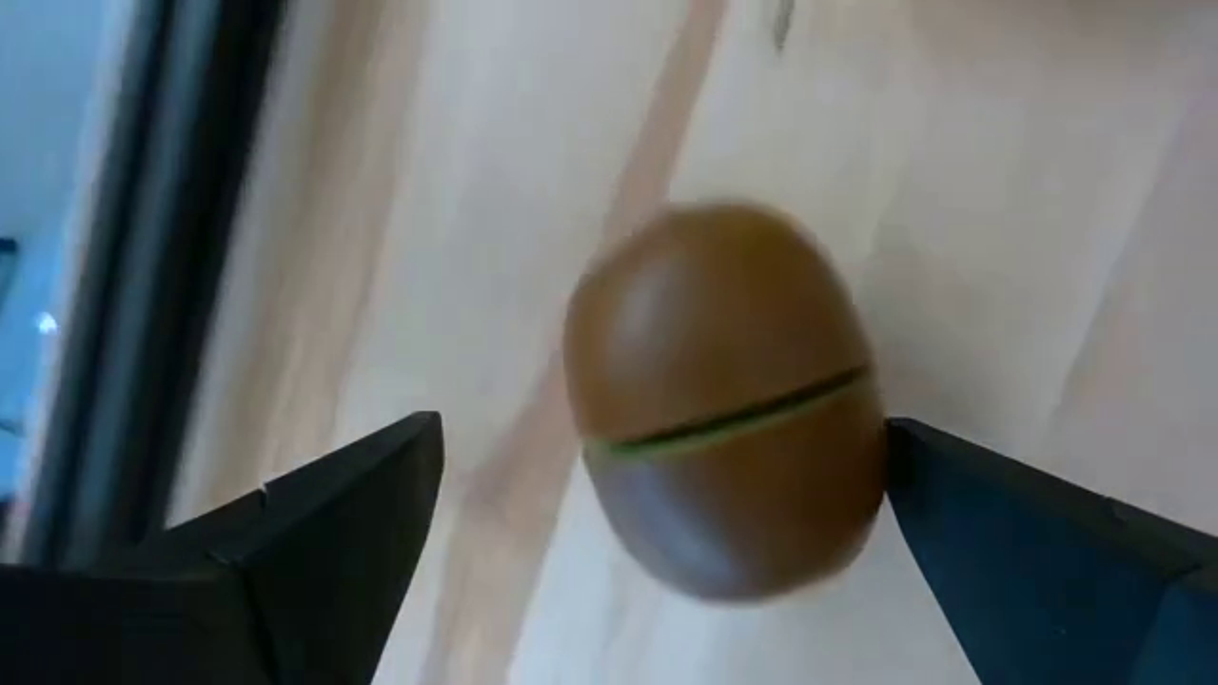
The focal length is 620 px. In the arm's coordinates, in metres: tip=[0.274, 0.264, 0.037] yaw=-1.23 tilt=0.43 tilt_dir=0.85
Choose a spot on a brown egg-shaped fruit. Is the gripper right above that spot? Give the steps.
Brown egg-shaped fruit: pixel (724, 398)
Going straight down, the gripper lands at: (670, 454)
Error right in the image ≈ 0.010 m
Error up in the image ≈ 0.010 m
Image right, in the arm's axes = (cos(yaw), sin(yaw)) = (cos(-1.23), sin(-1.23)) = (0.334, -0.942)
Image up, in the arm's axes = (-sin(yaw), cos(yaw)) = (0.942, 0.334)
Move = error right × image right + error up × image up = 0.010 × (0.334, -0.942) + 0.010 × (0.942, 0.334) = (0.013, -0.006) m
New position = tip + move = (0.274, 0.264) + (0.013, -0.006) = (0.287, 0.258) m
Length of the move = √(0.013² + (-0.006)²) = 0.014 m
Lined up (within 0.02 m)? 0.014 < 0.02, so yes
